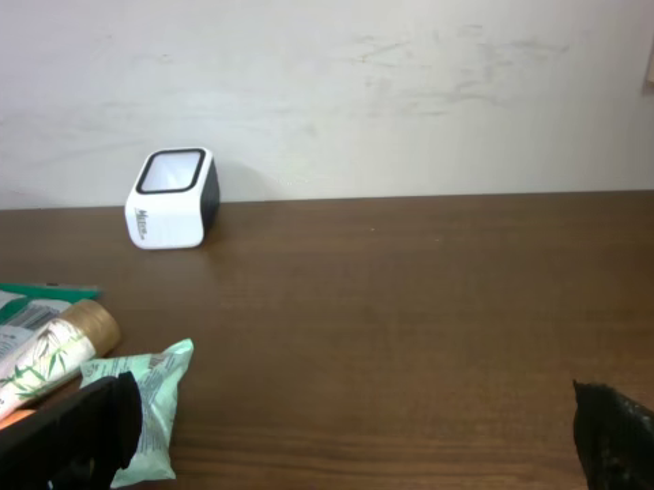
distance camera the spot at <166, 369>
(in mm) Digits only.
321

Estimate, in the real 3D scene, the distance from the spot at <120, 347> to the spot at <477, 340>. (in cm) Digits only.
31

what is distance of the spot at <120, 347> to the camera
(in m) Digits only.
0.39

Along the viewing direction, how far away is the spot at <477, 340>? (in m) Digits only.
0.36

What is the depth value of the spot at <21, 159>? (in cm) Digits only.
67

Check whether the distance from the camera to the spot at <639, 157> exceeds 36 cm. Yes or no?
Yes.

